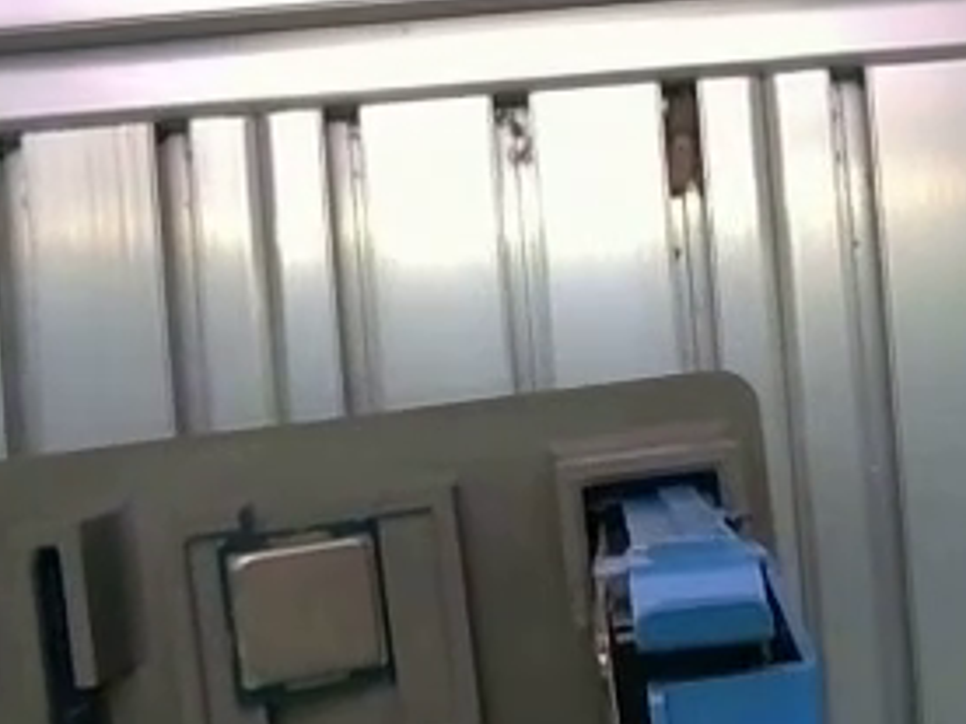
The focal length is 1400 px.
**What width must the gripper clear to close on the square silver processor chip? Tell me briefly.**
About 32 mm, judging by the image.

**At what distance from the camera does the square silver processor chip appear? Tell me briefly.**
Close to 306 mm.

